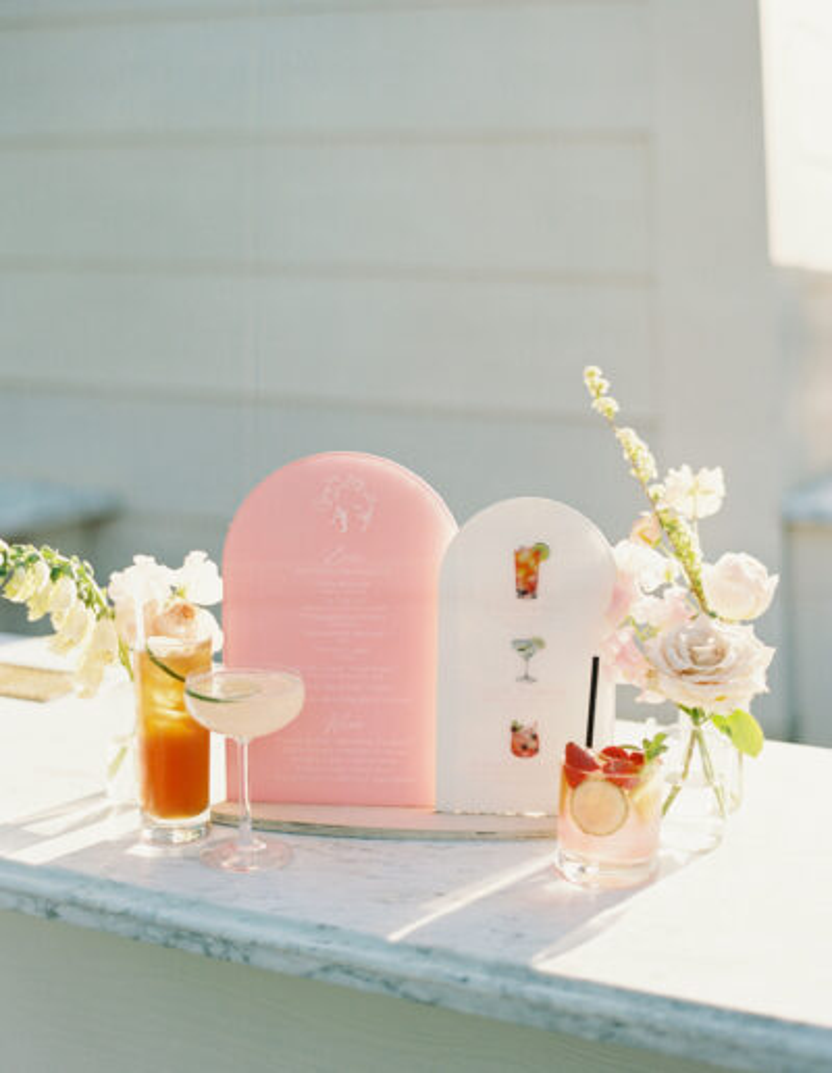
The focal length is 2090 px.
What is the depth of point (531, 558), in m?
1.622
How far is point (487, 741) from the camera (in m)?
1.627
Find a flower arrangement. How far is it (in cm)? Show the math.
Position in the image: (685, 604)
Opposite edges: (593, 367), (722, 812)
Span in the image = √((722 − 593)² + (812 − 367)²) = 463 px
Actual span ≈ 34.9 cm
Distance from the camera = focal length × actual span ÷ span in the image = 2090 × 34.9 ÷ 463 = 157.5 cm
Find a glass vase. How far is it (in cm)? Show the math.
Position in the image: (699, 787)
Opposite edges: (693, 851), (704, 722)
Span in the image = √((704 − 693)² + (851 − 722)²) = 129 px
Actual span ≈ 10.1 cm
Distance from the camera = focal length × actual span ÷ span in the image = 2090 × 10.1 ÷ 129 = 163.6 cm
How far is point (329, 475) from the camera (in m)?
1.653
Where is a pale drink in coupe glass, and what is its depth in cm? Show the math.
Position in the image: (242, 724)
Opposite edges: (242, 668), (246, 870)
Span in the image = √((246 − 242)² + (870 − 668)²) = 202 px
Actual span ≈ 14.9 cm
Distance from the camera = focal length × actual span ÷ span in the image = 2090 × 14.9 ÷ 202 = 154.2 cm
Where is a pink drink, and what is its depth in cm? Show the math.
Position in the image: (608, 816)
Opposite edges: (606, 884), (612, 747)
Span in the image = √((612 − 606)² + (884 − 747)²) = 137 px
Actual span ≈ 10.0 cm
Distance from the camera = focal length × actual span ÷ span in the image = 2090 × 10.0 ÷ 137 = 152.6 cm
